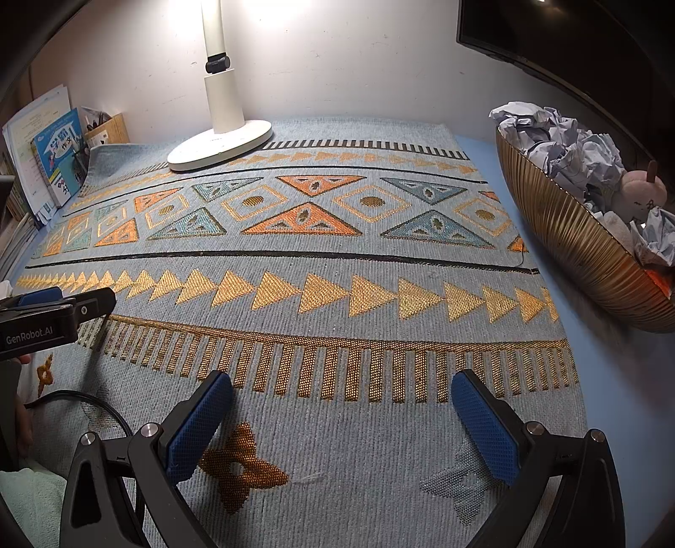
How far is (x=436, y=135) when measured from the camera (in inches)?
12.06

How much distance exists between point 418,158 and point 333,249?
0.179m

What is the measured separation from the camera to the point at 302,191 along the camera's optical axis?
0.670 ft

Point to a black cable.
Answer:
(94, 398)

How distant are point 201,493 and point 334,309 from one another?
0.112 m

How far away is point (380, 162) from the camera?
0.786 ft

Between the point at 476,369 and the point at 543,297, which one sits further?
the point at 543,297

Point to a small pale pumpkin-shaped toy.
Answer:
[641,190]

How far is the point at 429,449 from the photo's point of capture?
91mm

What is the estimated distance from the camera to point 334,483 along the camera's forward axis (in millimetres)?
84

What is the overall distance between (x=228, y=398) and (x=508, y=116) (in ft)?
0.812

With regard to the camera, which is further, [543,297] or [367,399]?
[543,297]

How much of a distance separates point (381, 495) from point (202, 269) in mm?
160

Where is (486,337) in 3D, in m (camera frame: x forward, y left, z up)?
(0.122, -0.076, -0.021)

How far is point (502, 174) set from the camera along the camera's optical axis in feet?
0.811

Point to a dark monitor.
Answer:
[561, 47]

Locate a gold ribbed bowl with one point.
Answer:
(565, 236)

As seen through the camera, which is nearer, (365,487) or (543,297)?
(365,487)

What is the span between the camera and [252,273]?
0.149 m

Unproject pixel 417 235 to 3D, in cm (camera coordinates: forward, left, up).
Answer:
(16.9, -5.2, 4.3)

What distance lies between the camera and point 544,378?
0.104m
